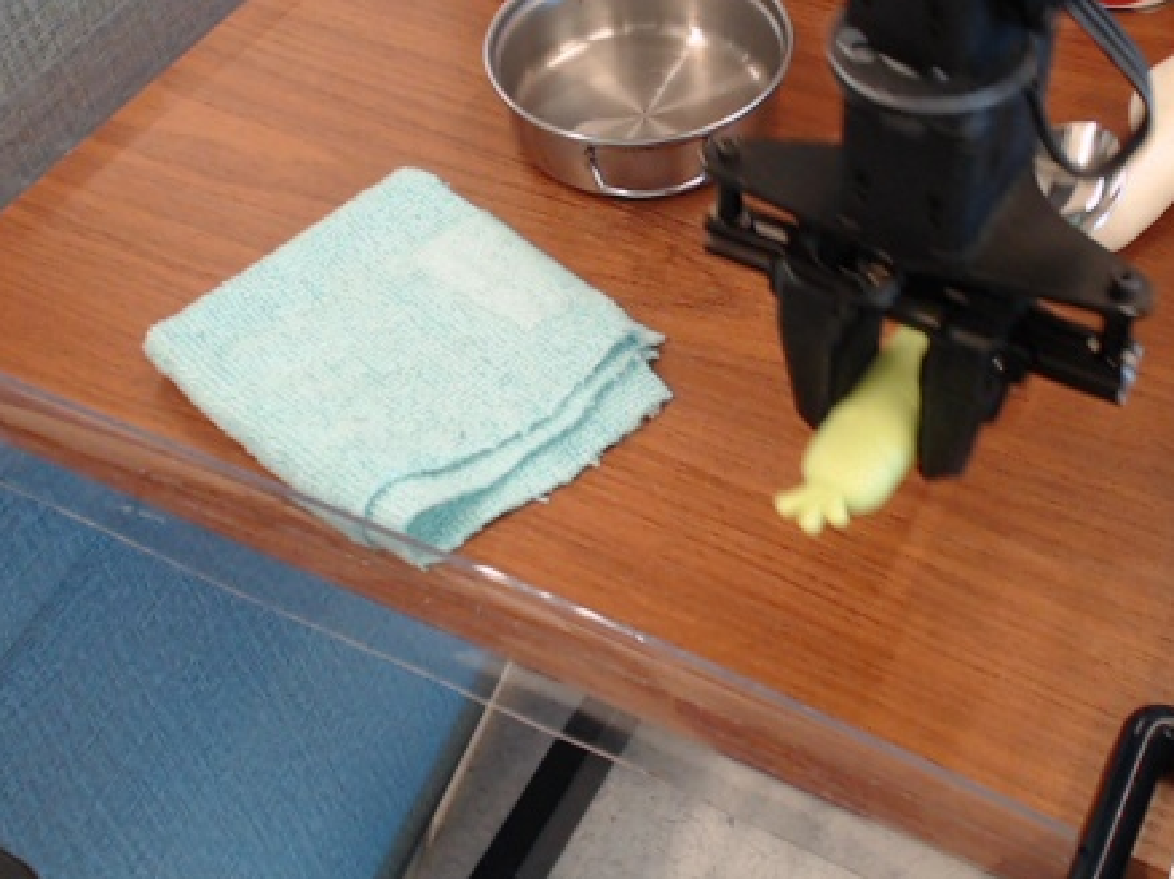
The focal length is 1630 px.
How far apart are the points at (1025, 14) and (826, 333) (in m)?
0.096
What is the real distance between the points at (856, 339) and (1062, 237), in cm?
6.3
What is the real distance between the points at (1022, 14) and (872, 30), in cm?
2.9
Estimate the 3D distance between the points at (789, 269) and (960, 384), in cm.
4.5
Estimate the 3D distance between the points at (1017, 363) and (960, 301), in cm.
1.8
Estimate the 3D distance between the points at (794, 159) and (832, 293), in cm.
3.1
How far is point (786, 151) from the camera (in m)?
0.362
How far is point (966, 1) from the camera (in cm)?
28.9
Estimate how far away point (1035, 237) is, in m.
0.340
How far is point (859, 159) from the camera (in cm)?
32.7
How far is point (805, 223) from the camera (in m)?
0.360
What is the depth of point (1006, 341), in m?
0.339
